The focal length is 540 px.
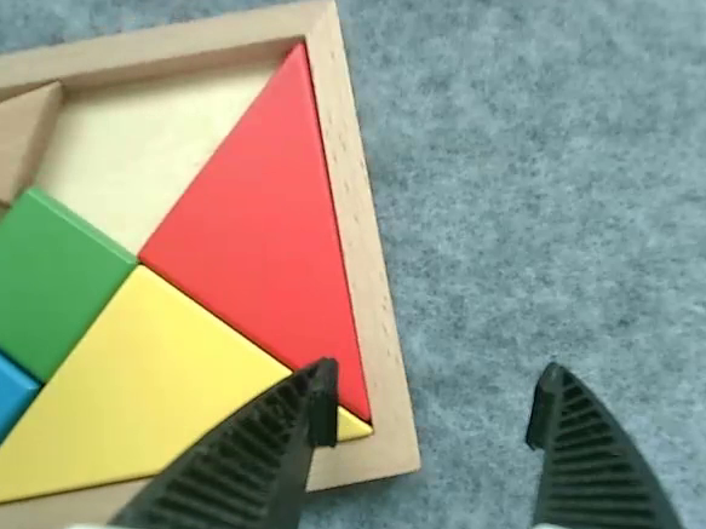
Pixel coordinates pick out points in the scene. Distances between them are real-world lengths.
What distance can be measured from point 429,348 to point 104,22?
128mm

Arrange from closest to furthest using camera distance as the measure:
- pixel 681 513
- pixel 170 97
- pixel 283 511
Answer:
pixel 283 511 → pixel 681 513 → pixel 170 97

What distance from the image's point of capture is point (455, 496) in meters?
0.132

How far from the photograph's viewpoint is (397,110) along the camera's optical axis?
0.150 metres

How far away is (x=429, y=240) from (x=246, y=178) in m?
0.050

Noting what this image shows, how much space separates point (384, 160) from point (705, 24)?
9.9cm

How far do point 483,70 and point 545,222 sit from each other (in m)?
0.046

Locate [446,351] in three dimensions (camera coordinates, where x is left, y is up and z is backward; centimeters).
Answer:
(-2.4, -2.2, -13.9)

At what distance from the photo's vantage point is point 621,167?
145 millimetres

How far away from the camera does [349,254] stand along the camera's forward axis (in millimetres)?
134

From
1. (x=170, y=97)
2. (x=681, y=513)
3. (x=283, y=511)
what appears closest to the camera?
(x=283, y=511)

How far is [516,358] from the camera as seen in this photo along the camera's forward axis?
5.41 inches

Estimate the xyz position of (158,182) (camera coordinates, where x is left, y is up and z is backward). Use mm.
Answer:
(51, 22, -146)

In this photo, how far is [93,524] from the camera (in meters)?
0.126

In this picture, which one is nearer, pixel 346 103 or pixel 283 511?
pixel 283 511

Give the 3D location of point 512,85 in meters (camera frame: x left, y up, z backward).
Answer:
(-0.044, 0.050, -0.150)

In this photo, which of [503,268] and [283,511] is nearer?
[283,511]

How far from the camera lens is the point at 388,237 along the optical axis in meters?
0.144

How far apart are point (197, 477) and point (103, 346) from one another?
2.38 inches

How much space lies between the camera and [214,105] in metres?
0.150

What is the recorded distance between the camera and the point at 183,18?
15.8 centimetres

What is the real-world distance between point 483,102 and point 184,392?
10.8 cm

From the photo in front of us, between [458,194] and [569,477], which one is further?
[458,194]
